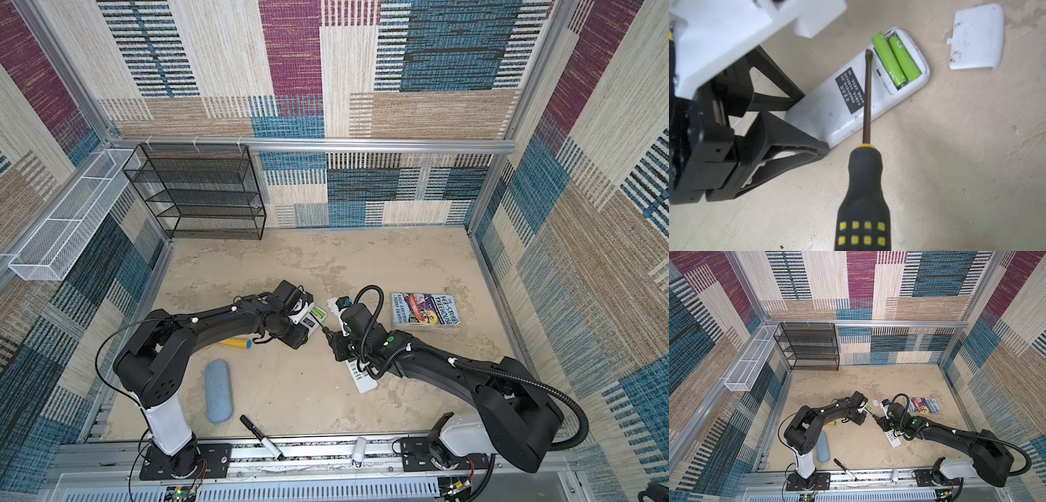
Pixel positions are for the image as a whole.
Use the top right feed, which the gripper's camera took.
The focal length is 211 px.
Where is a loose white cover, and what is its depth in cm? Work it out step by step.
Position in the image: (977, 37)
Edge pixels: (975, 6), (976, 68)
Apparent size = sqrt((976 - 975)**2 + (68 - 6)**2) = 62 px
Actual size ~ 4.9 cm
Depth = focal length * actual size / apparent size = 211 * 4.9 / 62 = 16.7 cm
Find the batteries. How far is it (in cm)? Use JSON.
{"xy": [896, 58], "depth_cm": 17.2}
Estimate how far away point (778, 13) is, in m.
0.092
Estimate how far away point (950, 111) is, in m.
0.164
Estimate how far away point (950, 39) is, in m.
0.173
